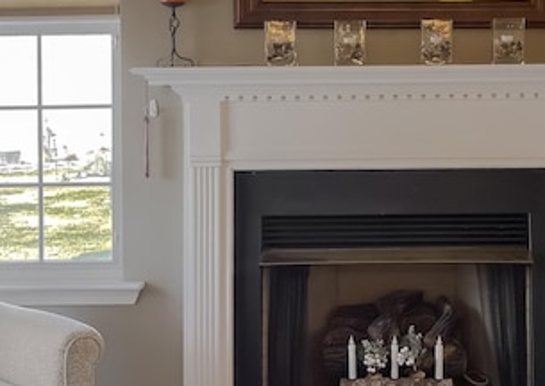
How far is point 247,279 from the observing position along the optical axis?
9.84 feet

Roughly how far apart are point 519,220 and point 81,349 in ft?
4.92

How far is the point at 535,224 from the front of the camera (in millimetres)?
2870

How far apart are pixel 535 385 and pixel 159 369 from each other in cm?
134

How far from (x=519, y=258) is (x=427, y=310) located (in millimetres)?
412

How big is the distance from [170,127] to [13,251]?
0.78 meters

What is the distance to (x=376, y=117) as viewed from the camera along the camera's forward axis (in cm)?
289

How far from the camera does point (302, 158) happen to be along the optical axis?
2932 mm

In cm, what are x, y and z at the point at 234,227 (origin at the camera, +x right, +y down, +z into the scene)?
(-13, 12, 299)

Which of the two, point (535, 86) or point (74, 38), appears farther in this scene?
point (74, 38)

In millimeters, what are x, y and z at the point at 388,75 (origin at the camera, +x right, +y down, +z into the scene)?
(388, -392, 2812)

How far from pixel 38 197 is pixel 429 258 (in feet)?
4.90

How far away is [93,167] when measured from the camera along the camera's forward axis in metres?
3.31

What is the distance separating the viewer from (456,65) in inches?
112

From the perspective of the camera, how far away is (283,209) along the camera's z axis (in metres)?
2.98

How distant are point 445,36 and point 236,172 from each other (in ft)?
2.85

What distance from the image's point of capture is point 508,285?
9.69 feet

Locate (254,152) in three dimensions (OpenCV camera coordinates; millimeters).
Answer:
(-59, -139, 2951)

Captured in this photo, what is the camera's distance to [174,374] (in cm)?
319
